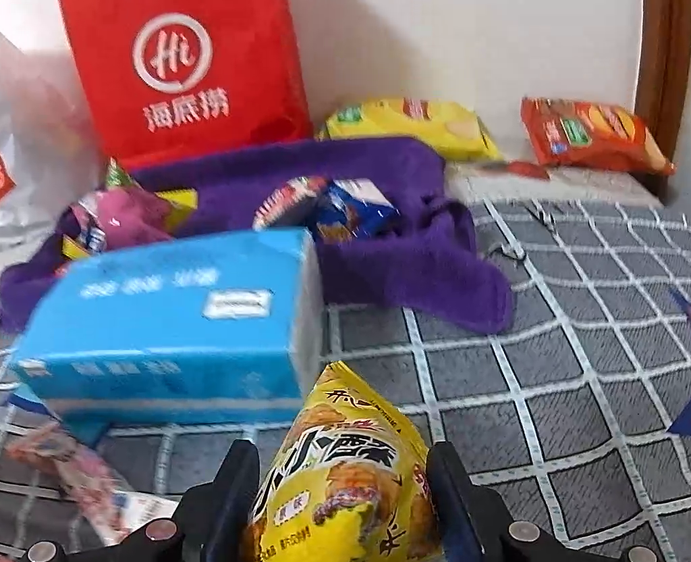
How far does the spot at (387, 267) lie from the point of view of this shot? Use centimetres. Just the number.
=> 23.0
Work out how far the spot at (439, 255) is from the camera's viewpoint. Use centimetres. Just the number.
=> 22.4
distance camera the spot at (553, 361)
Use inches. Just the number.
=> 7.6
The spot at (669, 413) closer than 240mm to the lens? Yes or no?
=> Yes.
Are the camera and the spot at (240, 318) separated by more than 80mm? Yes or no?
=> Yes.
